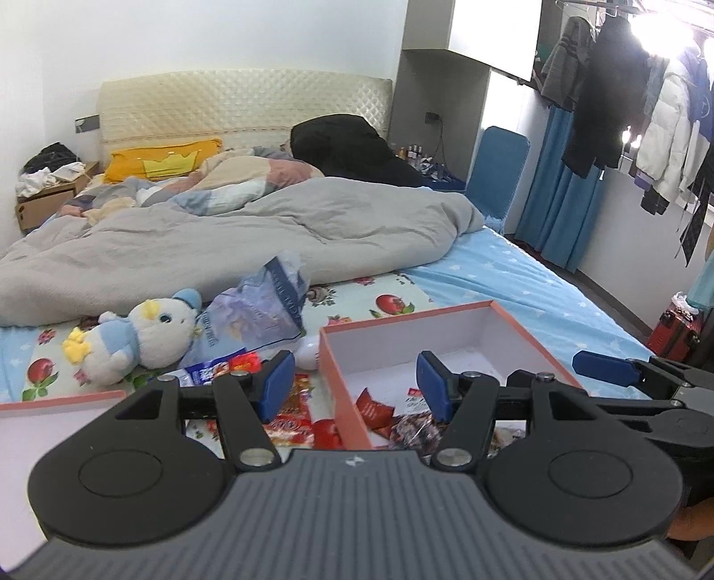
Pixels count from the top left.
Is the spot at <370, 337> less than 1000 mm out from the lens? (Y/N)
Y
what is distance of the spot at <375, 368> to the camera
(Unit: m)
0.577
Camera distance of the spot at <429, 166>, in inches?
85.2
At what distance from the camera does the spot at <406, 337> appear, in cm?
56.4
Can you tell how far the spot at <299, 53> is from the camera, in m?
1.658
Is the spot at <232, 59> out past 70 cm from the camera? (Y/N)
Y
